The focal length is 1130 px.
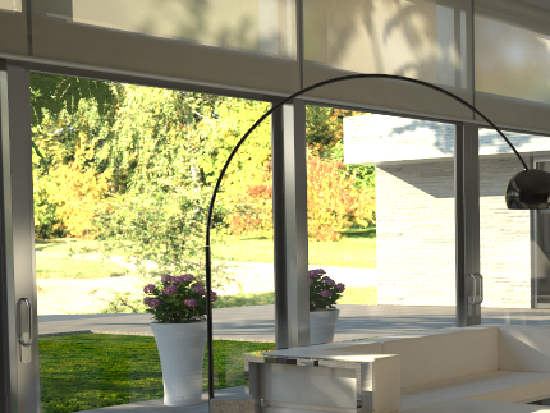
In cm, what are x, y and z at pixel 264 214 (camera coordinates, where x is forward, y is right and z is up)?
(684, -6, -5)

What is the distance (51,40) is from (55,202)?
78cm

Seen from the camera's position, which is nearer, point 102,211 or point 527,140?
point 102,211

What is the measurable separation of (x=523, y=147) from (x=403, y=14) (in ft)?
6.06

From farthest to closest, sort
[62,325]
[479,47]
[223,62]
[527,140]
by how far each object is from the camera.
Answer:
1. [527,140]
2. [479,47]
3. [223,62]
4. [62,325]

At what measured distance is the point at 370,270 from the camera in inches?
292

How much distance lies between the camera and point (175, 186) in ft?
20.8

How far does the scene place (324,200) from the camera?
7102 millimetres

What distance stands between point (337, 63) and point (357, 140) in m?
0.53

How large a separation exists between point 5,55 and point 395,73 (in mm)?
2961

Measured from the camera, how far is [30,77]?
5696mm

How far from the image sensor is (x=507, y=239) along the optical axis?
28.5ft

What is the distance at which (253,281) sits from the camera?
6.75 metres

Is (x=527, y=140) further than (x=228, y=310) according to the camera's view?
Yes

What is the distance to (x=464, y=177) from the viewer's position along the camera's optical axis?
8187 millimetres

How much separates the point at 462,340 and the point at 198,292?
1681 mm

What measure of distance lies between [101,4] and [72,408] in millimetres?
2004

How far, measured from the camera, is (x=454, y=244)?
814cm

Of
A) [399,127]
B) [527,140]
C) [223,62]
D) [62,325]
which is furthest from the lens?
[527,140]

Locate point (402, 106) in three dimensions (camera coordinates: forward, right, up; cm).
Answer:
(761, 85, 67)

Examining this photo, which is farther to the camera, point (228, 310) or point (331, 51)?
point (331, 51)

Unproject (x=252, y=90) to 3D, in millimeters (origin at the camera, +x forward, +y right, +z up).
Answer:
(6556, -118, 653)

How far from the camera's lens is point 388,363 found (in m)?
5.50
